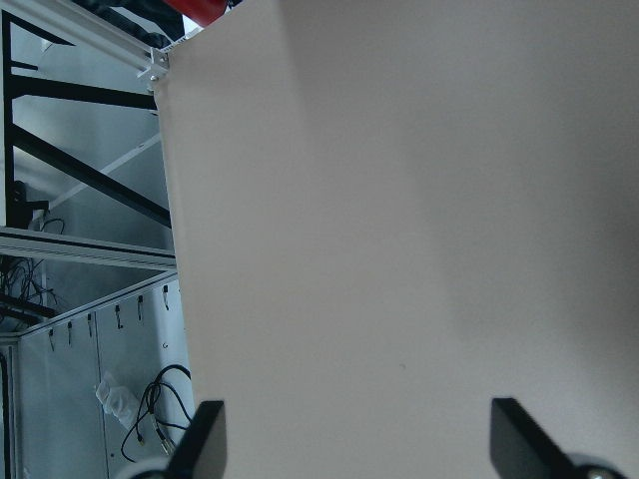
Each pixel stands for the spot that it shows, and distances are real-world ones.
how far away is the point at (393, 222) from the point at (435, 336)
109 millimeters

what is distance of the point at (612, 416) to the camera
321 millimeters

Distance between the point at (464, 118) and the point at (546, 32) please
93 millimeters

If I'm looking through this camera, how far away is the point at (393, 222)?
428 millimeters

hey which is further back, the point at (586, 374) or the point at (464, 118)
the point at (464, 118)

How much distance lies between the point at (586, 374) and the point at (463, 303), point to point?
99 millimeters

